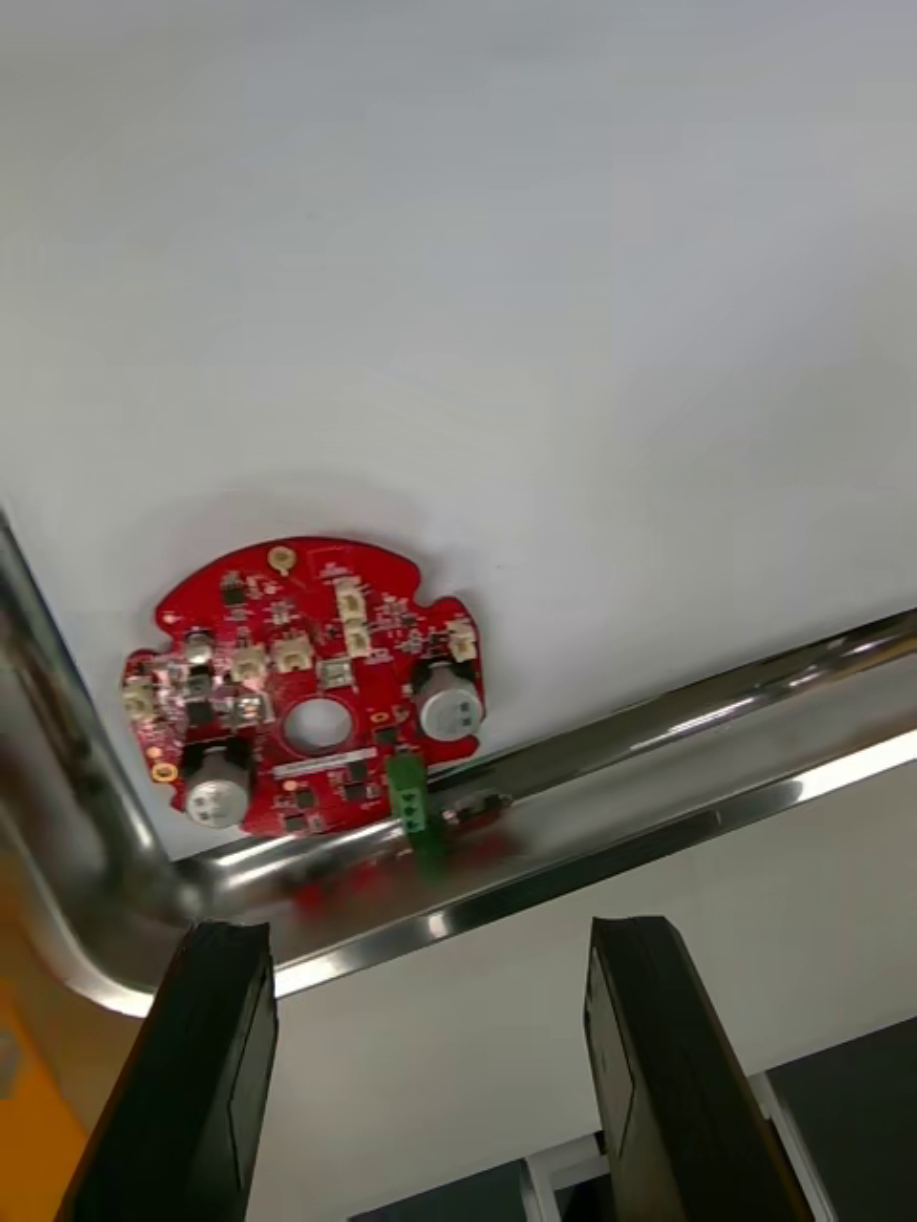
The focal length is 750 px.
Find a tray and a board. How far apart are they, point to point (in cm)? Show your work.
Tray: pixel (629, 737), depth ~ 22.3 cm
Board: pixel (308, 697), depth ~ 19.6 cm
Offset across the image ~ 9.2 cm
Depth offset = 22.3 - 19.6 = 2.7 cm
Distance = sqrt(offset across the image**2 + depth offset**2) = sqrt(9.2**2 + 2.7**2) = 9.6 cm
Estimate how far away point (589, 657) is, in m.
0.217
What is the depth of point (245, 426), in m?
0.184
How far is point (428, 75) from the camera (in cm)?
16.9
